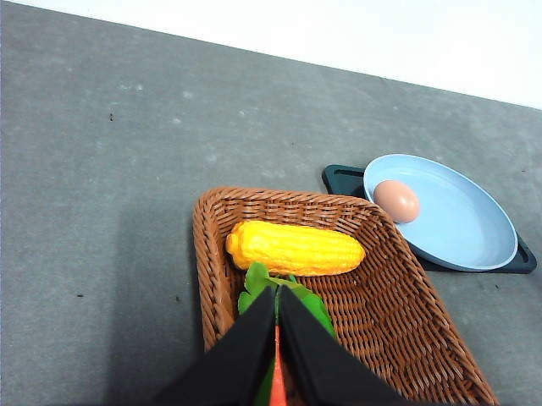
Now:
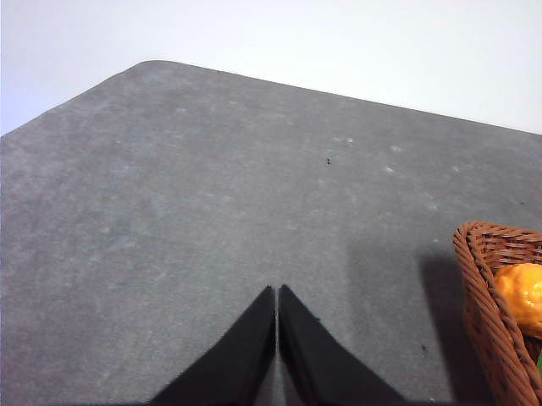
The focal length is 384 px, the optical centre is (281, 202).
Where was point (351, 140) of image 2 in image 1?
[140, 88]
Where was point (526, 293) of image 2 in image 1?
[245, 246]
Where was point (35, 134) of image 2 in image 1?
out of view
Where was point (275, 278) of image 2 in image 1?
[38, 264]
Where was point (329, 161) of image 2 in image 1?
[111, 117]
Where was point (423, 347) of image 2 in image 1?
[177, 298]
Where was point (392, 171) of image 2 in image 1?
[179, 122]
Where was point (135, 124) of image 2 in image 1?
out of view
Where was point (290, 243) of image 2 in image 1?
[58, 222]
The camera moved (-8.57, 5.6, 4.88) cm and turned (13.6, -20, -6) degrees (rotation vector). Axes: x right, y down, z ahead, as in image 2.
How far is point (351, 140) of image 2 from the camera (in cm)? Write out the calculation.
In image 1: (140, 88)
Lens distortion: small
Corrected for the turn = (140, 88) rotated by (-13.6, 20, 6) degrees = (290, 181)
Disparity in x = 290 - 351 = -61 px
Pixels from centre = 290 - 281 = 9 px
Depth = (focal length × move right - pixels from centre × move ahead) / disparity = (384 × (-8.57) - 9 × 4.88) / (-61) = (-3290.88 - 43.92) / (-61) = -3334.8 / (-61) = 54.7 cm
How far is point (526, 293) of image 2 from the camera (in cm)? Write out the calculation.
In image 1: (245, 246)
Lens distortion: small
Corrected for the turn = (245, 246) rotated by (-13.6, 20, 6) degrees = (374, 349)
Disparity in x = 374 - 526 = -152 px
Pixels from centre = 374 - 281 = 93 px
Depth = (focal length × move right - pixels from centre × move ahead) / disparity = (384 × (-8.57) - 93 × 4.88) / (-152) = (-3290.88 - 453.84) / (-152) = -3744.72 / (-152) = 24.6 cm
